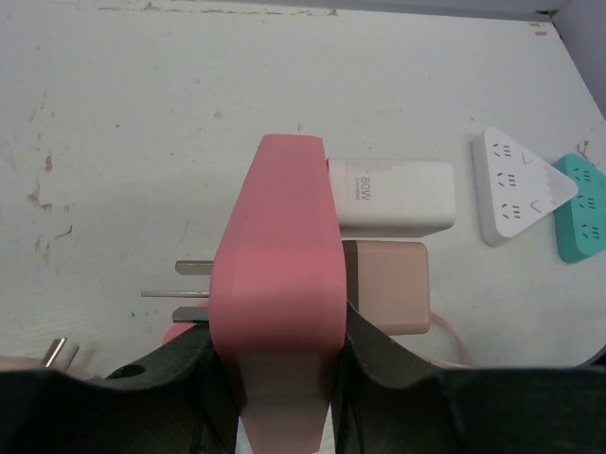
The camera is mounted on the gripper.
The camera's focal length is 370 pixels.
> How far into the scene is the white charger at (393, 198), counting from the camera?
156 mm
> How far back from the lens is the white triangular power strip at (516, 183)?
440 mm
> Camera-to-beige charger at (386, 287) range?
154 mm
> Could you estimate how far the teal power strip at (581, 208) is from the camera?
466 mm
> Roughly how far is the spot at pixel (420, 338) from the white triangular power strip at (516, 183) in the actual scene?
224 mm
> Of the two, the pink socket block at (279, 255) and the spot at pixel (359, 272), which one is farther back?
The spot at pixel (359, 272)
> Guess how far the spot at pixel (523, 243) is from the lens.
460 mm
> What's the camera's distance to the spot at pixel (115, 198)?
329 mm
